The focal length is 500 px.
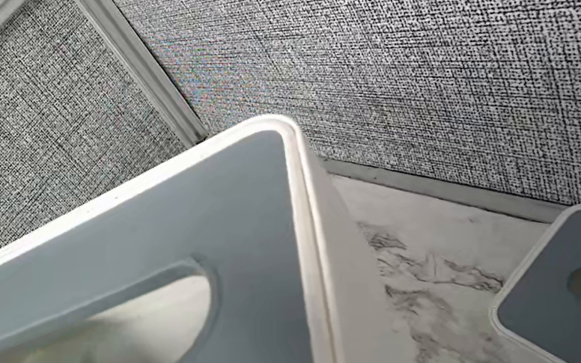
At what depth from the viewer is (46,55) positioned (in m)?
0.726

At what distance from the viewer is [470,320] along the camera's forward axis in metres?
0.521

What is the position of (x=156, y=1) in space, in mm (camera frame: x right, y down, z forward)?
(-194, -244, 691)

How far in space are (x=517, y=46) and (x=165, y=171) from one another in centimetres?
34.0

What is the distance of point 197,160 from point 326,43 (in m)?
0.409

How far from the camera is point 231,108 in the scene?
794 millimetres

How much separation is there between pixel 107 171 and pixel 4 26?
28.2 cm

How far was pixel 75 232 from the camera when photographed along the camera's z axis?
0.633 feet

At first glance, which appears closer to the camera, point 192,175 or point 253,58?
point 192,175

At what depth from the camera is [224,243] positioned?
0.483 feet

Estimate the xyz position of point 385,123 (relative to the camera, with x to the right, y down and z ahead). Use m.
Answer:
(0.097, -0.062, 0.600)

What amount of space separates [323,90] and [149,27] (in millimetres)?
318

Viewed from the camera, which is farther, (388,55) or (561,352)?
(388,55)

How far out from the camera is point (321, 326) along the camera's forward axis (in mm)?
117

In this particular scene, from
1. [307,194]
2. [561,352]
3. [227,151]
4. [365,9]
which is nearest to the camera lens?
[307,194]

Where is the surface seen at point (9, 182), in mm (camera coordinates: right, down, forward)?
(-445, 3, 718)

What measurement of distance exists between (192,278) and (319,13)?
431 millimetres

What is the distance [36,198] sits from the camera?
0.751m

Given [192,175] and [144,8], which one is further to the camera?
[144,8]

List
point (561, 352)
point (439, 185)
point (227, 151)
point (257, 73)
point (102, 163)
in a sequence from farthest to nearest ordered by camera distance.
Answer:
1. point (102, 163)
2. point (257, 73)
3. point (439, 185)
4. point (561, 352)
5. point (227, 151)

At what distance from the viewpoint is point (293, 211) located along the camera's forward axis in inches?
5.60

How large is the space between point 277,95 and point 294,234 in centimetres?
56.7

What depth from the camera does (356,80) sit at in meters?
0.580
